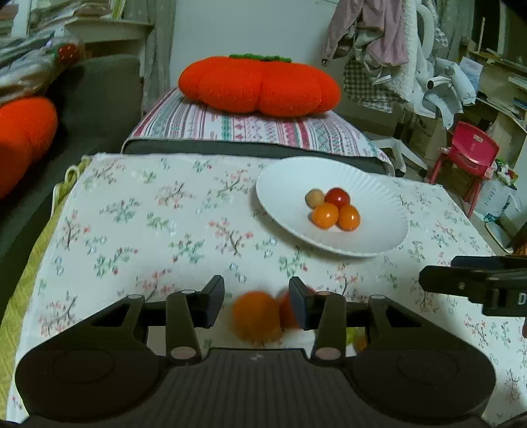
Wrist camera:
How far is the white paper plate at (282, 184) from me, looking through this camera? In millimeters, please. Close to 342 millimeters.
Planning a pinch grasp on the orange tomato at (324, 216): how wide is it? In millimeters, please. Looks like 33 millimeters.
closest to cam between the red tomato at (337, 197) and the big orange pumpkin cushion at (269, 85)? The red tomato, by the look of it.
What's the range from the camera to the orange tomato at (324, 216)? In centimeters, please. 29.9 centimeters, roughly.
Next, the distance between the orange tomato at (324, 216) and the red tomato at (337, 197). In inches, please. ~1.7 inches
